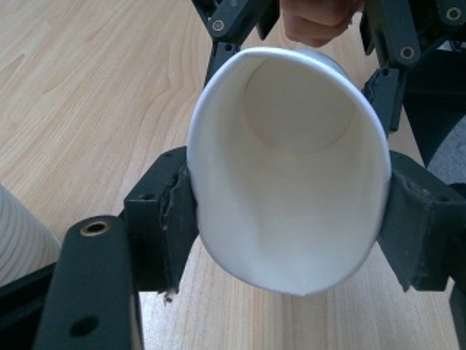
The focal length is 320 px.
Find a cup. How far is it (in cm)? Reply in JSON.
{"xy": [289, 164], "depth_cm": 11.8}
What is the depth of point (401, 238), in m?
0.082
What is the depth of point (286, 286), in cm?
9.7
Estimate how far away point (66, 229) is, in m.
0.205
